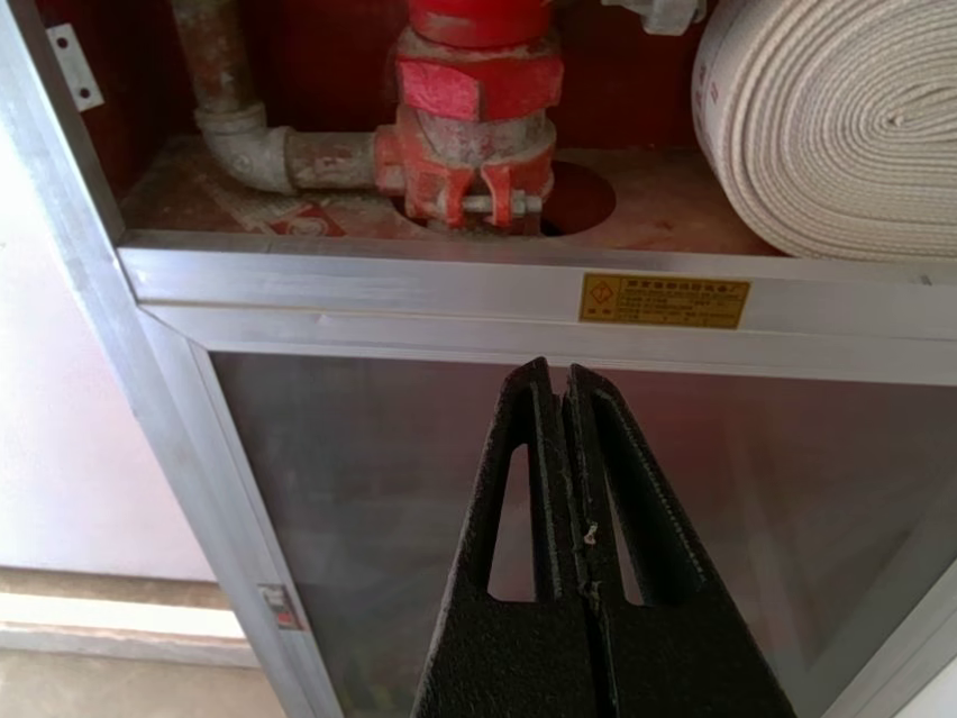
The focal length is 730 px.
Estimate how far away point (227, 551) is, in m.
0.633
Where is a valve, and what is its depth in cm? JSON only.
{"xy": [477, 124], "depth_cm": 39.6}
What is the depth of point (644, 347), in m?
0.434
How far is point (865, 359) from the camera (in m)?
0.432
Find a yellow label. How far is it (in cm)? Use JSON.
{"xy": [663, 300], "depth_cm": 41.1}
